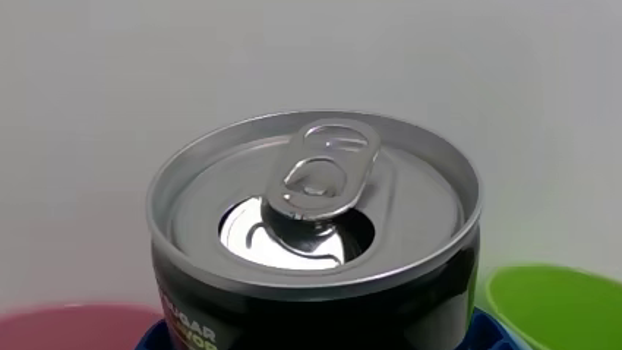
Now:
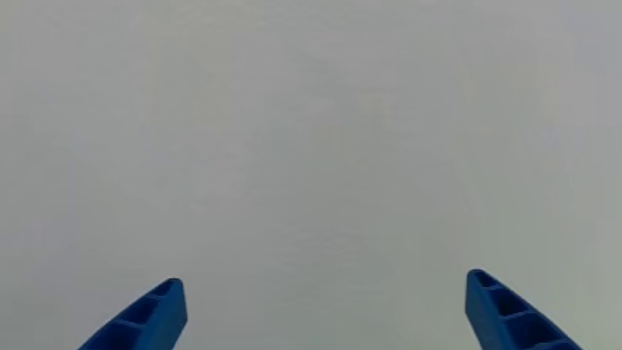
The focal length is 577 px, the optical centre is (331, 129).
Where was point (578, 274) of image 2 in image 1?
[548, 209]
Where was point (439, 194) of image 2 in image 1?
[475, 131]
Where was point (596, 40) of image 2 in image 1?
[575, 66]
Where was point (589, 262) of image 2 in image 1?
[555, 203]
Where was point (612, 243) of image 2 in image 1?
[571, 196]
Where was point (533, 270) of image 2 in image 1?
[521, 195]
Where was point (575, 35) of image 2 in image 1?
[563, 61]
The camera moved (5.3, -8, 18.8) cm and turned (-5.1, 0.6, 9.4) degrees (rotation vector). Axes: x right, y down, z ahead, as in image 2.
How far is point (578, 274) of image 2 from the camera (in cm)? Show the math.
Same point in image 1: (548, 209)
Lens distortion: small
With the camera's turn undone = (548, 209) rotated by (5.1, -0.6, -9.4) degrees = (546, 122)
Shift in y = 122 - 274 = -152 px
Pixels from centre = 122 - 129 = -7 px
Depth = (focal length × move down - pixels from centre × move ahead) / shift = (577 × (-8) - (-7) × 18.8) / (-152) = (-4616 - (-131.6)) / (-152) = -4484.4 / (-152) = 29.5 cm
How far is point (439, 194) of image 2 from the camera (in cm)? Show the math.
Same point in image 1: (475, 131)
Lens distortion: small
With the camera's turn undone = (475, 131) rotated by (5.1, -0.6, -9.4) degrees = (464, 57)
Shift in y = 57 - 194 = -137 px
Pixels from centre = 57 - 129 = -72 px
Depth = (focal length × move down - pixels from centre × move ahead) / shift = (577 × (-8) - (-72) × 18.8) / (-137) = (-4616 - (-1353.6)) / (-137) = -3262.4 / (-137) = 23.8 cm
